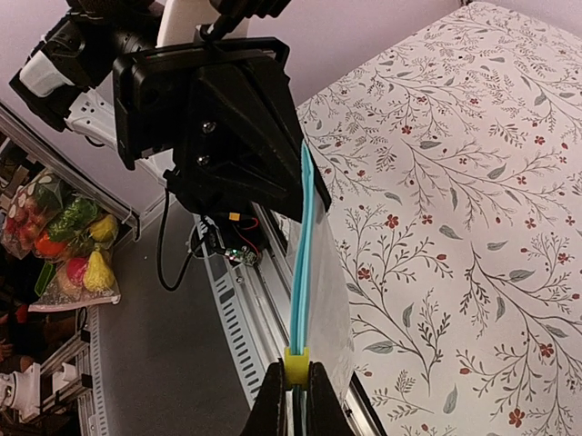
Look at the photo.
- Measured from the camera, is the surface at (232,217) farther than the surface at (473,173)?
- Yes
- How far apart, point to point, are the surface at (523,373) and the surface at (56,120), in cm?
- The vector from the surface at (523,373) to the surface at (56,120) has a length of 65.5 cm.
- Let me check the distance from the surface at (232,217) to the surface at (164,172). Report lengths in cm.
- Between the surface at (232,217) and the surface at (164,172), the distance is 12.9 cm.
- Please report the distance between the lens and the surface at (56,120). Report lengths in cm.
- The surface at (56,120) lies at roughly 34.5 cm from the camera.
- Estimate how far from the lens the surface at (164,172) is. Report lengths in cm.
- From the lens, the surface at (164,172) is about 40.1 cm away.
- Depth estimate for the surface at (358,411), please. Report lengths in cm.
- The surface at (358,411) has a depth from the camera of 28.2 cm.
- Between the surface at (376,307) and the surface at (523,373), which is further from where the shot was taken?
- Checking the surface at (523,373) against the surface at (376,307), the farther from the camera turns out to be the surface at (376,307).
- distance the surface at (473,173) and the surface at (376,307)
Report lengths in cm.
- Straight-line distance, the surface at (473,173) to the surface at (376,307): 21.7 cm.
